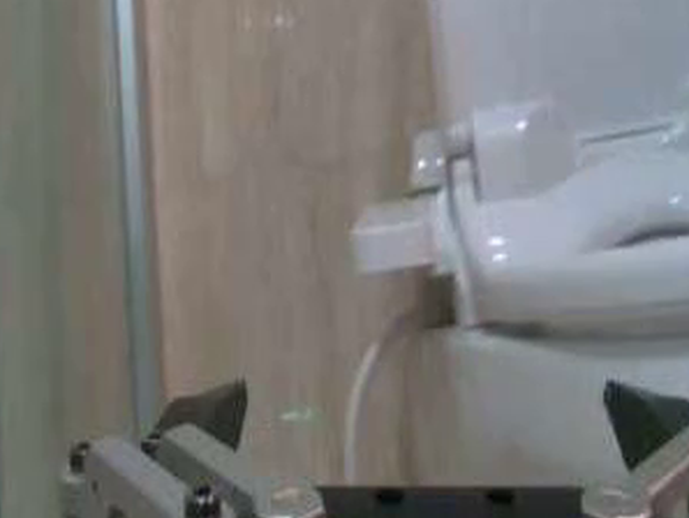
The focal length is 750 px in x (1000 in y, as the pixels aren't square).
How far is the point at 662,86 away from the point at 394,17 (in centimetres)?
42.4

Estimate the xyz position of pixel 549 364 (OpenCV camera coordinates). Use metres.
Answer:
(0.131, 0.049, 0.480)

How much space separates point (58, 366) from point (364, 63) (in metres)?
0.511

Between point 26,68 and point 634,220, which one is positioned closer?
point 634,220

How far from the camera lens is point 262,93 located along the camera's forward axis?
3.513 feet

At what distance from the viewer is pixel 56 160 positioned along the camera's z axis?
1.073 metres

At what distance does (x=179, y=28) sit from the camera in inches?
42.61

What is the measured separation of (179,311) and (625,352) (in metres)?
0.747

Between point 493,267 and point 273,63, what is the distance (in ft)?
1.939

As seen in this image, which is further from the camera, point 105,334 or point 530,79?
point 105,334

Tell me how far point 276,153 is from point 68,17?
336 mm

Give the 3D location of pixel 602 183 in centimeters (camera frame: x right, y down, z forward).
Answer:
(25.0, -5.6, 71.3)

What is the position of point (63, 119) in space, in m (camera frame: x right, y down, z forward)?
(-0.394, -0.151, 1.075)

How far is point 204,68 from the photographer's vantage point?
1078mm

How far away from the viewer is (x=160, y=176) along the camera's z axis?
107.5 centimetres

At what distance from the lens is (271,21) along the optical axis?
1075 millimetres

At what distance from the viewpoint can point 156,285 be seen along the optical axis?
1.068 meters

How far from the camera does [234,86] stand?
107.4 centimetres

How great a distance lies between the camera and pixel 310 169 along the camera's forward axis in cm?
106.1

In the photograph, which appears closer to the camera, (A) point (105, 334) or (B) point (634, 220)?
(B) point (634, 220)

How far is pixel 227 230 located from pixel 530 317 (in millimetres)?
632
